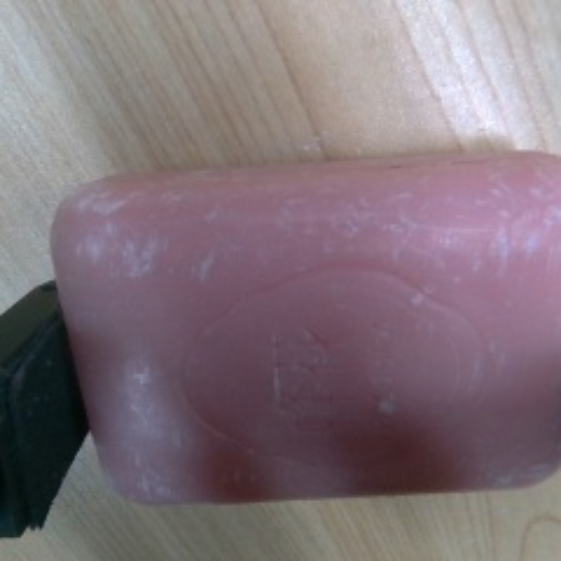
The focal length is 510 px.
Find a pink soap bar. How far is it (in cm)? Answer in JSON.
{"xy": [330, 314], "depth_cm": 6.4}
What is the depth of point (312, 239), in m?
0.062
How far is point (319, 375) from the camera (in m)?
0.067
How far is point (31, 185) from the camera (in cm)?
9.4
